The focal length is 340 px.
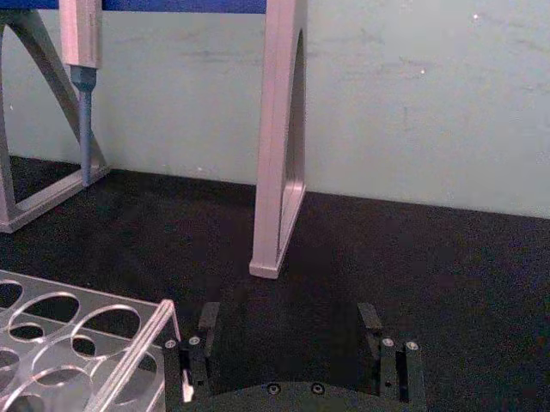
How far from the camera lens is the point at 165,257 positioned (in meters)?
0.32

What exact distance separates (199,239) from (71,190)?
195 millimetres

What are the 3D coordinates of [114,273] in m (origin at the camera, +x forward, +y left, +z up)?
(0.299, 0.140, -0.060)

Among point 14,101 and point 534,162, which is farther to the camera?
point 14,101

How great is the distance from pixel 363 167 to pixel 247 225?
16.2cm

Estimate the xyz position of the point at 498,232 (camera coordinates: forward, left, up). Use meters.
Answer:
(0.368, -0.247, -0.029)

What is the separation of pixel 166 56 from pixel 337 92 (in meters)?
0.21

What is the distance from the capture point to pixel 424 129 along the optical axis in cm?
38.1

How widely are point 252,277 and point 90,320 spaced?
0.13 meters

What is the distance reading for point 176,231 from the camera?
35.7 cm

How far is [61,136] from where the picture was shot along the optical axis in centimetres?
49.9

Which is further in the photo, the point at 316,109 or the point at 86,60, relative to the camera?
the point at 316,109

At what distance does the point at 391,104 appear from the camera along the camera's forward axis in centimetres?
37.7

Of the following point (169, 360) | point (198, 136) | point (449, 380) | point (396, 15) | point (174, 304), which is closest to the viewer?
point (169, 360)

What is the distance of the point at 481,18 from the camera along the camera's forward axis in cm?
32.2

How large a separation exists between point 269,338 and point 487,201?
322mm

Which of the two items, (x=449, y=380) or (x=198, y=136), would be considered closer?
(x=449, y=380)

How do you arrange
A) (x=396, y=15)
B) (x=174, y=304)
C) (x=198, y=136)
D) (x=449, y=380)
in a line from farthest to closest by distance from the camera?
(x=198, y=136) > (x=396, y=15) > (x=174, y=304) > (x=449, y=380)

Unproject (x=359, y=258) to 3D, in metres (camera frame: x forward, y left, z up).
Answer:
(0.325, -0.083, -0.051)

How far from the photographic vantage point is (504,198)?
39.8 centimetres

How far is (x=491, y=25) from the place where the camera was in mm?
323

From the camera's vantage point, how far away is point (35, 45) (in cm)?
35.0

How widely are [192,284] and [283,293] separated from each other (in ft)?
0.26
